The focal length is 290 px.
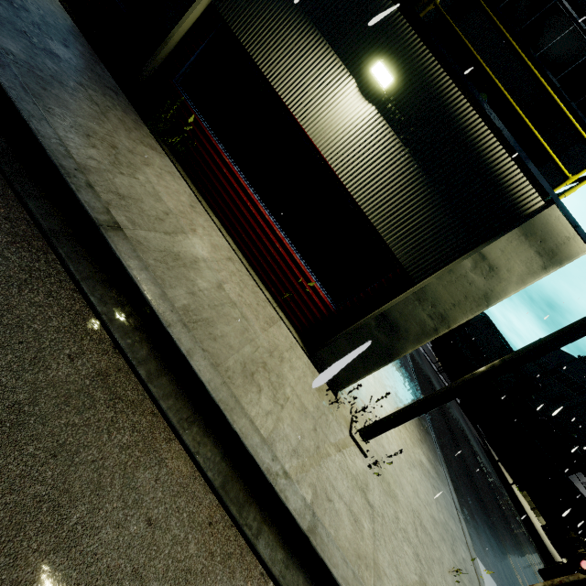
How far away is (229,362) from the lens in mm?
3717

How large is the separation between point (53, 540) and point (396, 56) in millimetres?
7399

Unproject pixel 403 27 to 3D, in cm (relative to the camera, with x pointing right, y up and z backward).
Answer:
(192, 462, -510)

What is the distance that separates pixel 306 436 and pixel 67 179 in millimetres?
4349

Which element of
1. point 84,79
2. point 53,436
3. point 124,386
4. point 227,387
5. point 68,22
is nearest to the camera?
point 53,436

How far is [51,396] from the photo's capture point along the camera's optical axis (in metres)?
2.20

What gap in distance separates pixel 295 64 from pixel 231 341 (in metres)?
5.41

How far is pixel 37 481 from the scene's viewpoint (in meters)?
1.87

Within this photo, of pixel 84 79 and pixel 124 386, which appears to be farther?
pixel 84 79

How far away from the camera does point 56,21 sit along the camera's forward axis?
18.0ft

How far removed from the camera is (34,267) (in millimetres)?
2668

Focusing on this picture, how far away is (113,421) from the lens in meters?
2.45

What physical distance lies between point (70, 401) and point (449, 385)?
5207 mm

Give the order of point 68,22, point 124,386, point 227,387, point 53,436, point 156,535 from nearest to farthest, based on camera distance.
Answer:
point 53,436 < point 156,535 < point 124,386 < point 227,387 < point 68,22

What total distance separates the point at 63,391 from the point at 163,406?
832 mm

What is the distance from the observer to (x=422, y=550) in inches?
195

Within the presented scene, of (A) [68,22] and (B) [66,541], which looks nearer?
(B) [66,541]

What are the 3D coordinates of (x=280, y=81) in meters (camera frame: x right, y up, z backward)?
(-0.24, 4.17, -5.77)

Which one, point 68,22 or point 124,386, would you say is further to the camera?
point 68,22

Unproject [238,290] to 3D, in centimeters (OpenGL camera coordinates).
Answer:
(-94, 4, -508)

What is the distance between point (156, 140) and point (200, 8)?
8.83 ft

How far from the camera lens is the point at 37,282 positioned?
2617mm

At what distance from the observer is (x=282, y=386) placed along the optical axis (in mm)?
4402
